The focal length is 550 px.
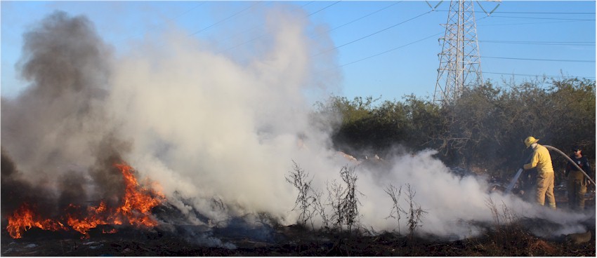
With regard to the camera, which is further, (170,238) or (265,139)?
(265,139)

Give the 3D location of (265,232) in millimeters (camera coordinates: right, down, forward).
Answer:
(-660, 2094, 11055)

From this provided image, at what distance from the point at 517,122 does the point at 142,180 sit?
14159mm

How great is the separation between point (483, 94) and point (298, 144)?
1121 cm

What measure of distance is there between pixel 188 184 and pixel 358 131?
17.3 m

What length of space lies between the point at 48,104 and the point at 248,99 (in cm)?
465

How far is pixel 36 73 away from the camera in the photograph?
12711mm

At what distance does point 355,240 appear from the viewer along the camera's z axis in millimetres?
10148

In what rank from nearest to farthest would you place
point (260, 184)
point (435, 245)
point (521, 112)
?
point (435, 245), point (260, 184), point (521, 112)

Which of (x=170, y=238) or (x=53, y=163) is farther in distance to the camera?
(x=53, y=163)

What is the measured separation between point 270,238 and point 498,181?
11423 millimetres

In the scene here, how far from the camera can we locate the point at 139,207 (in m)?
11.9

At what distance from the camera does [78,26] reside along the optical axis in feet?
43.4

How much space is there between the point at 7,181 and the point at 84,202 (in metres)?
1.70

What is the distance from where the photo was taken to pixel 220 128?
42.1 feet

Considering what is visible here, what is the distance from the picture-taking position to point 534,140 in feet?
45.0

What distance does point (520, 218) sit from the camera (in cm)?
1163

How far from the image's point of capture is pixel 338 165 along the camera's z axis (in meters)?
14.4

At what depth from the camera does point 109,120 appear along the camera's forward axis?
12.6 metres

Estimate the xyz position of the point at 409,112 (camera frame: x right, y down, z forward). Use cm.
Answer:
(550, -81, 2700)

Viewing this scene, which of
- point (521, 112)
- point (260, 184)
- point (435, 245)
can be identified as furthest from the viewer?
point (521, 112)

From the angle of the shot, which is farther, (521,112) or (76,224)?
(521,112)

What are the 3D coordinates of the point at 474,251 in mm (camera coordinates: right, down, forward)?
(3084, 2148, 9586)
